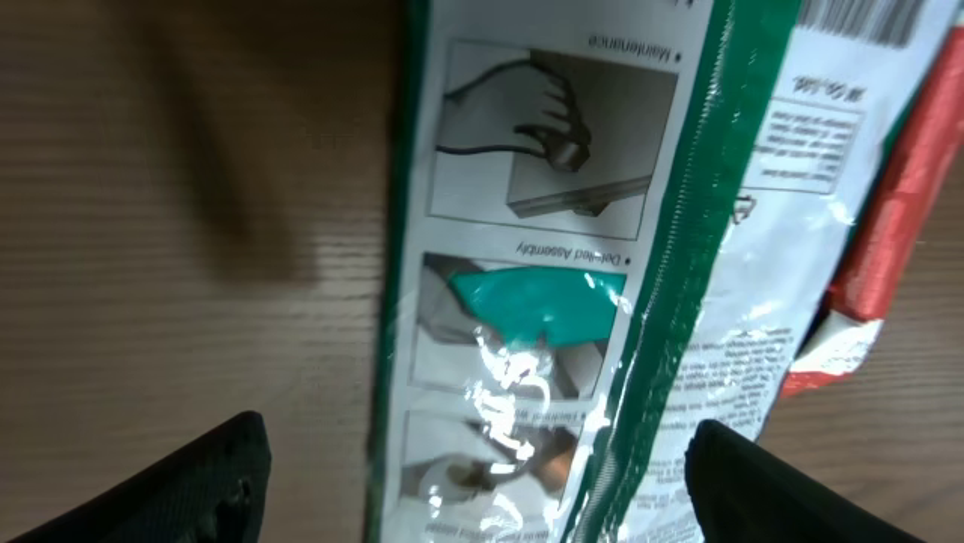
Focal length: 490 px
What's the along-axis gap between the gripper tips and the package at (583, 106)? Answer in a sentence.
To be level with the package at (583, 106), the gripper must still advance 4.3cm.
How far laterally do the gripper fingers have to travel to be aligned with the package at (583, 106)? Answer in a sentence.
To line the gripper up with the package at (583, 106), it needs to move 2.2cm to the right.
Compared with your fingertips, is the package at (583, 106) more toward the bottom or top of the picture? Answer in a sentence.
The package at (583, 106) is nearer the top of the picture than the fingertips.
